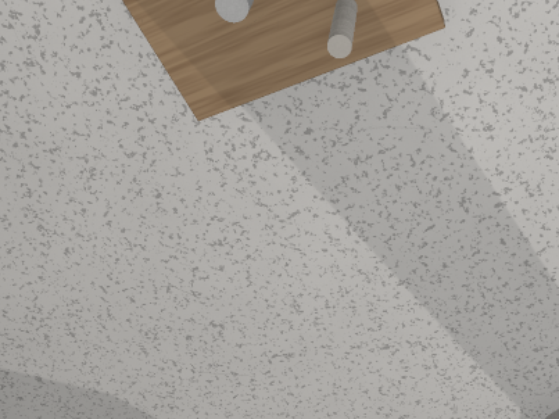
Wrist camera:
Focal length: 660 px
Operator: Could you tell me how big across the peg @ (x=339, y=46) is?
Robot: 0.3 inches
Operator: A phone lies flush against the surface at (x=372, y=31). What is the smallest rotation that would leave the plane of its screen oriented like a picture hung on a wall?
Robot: 90°
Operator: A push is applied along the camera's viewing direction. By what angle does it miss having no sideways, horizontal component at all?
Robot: 38°
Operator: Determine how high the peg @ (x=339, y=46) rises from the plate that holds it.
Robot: 1.4 inches
